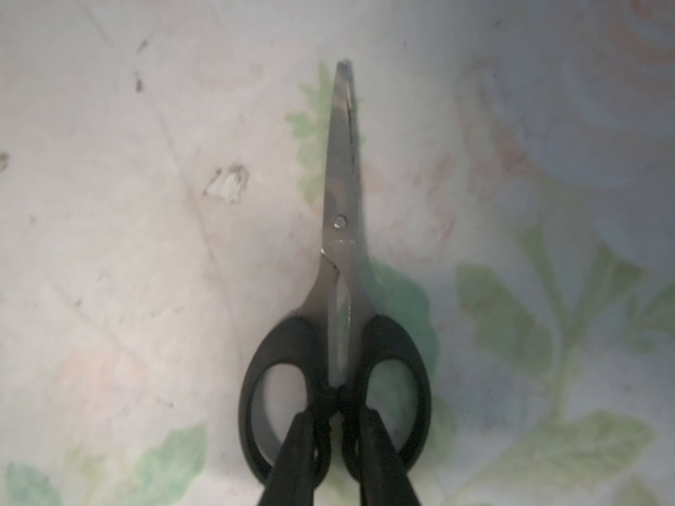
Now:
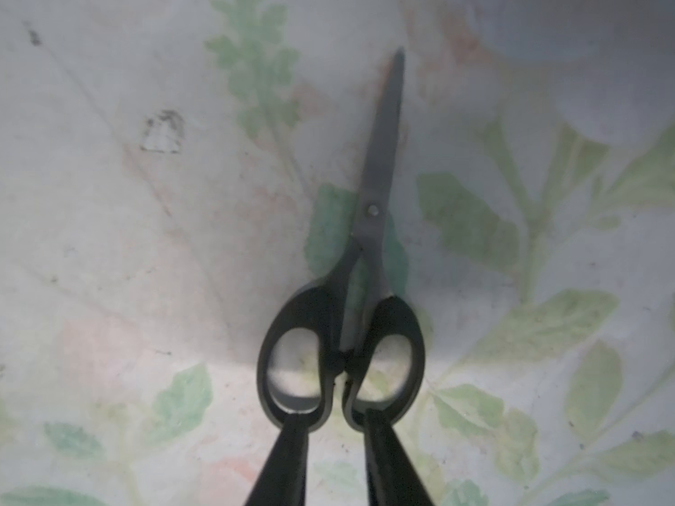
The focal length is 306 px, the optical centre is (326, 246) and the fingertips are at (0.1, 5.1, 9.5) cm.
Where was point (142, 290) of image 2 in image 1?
[164, 329]
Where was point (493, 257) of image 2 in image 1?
[525, 360]
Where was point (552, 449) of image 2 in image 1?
out of view
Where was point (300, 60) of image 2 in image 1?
[365, 144]
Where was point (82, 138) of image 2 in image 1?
[151, 174]
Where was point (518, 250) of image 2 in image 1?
[551, 357]
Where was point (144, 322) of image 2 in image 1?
[155, 365]
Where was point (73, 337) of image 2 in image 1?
[76, 367]
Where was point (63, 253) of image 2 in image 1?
[96, 277]
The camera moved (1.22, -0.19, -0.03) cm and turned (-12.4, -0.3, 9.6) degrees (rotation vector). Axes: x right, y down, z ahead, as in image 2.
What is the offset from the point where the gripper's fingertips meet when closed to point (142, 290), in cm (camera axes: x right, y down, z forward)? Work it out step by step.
Match in image 1: (164, 329)
Lens distortion: small
With the camera's turn undone = (164, 329) rotated by (12.4, 0.3, -9.6) degrees = (183, 285)
Parallax in x = 183 - 142 = 41 px
Pixels from centre = 183 - 326 = -143 px
Depth = (focal length * move right - pixels from centre * move ahead) / parallax = (306 * 1.22 - (-143) * (-0.03)) / 41 = (373.32 - 4.29) / 41 = 369.03 / 41 = 9.0 cm
Right of the camera = (x - centre x) * depth / focal length = (142 - 326) * 9.0 / 306 = -5.4 cm
Down from the camera = (y - centre y) * depth / focal length = (290 - 246) * 9.0 / 306 = 1.3 cm
Offset = (right, down, depth) - fingertips = (-5.4, 1.3, 9.0) - (0.1, 5.1, 9.5) = (-5.5, -3.8, -0.5) cm
Would closing now pinch that exact spot? no
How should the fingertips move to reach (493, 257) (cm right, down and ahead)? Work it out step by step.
Match in image 1: (525, 360)
Lens distortion: small
With the camera's turn undone = (525, 360) rotated by (12.4, 0.3, -9.6) degrees = (529, 257)
Parallax in x = 529 - 493 = 36 px
Pixels from centre = 529 - 326 = 203 px
Depth = (focal length * move right - pixels from centre * move ahead) / parallax = (306 * 1.22 - 203 * (-0.03)) / 36 = (373.32 - (-6.09)) / 36 = 379.41 / 36 = 10.5 cm
Right of the camera = (x - centre x) * depth / focal length = (493 - 326) * 10.5 / 306 = 5.7 cm
Down from the camera = (y - centre y) * depth / focal length = (257 - 246) * 10.5 / 306 = 0.4 cm
Offset = (right, down, depth) - fingertips = (5.7, 0.4, 10.5) - (0.1, 5.1, 9.5) = (5.6, -4.7, 1.0) cm
Would closing now pinch that exact spot? no
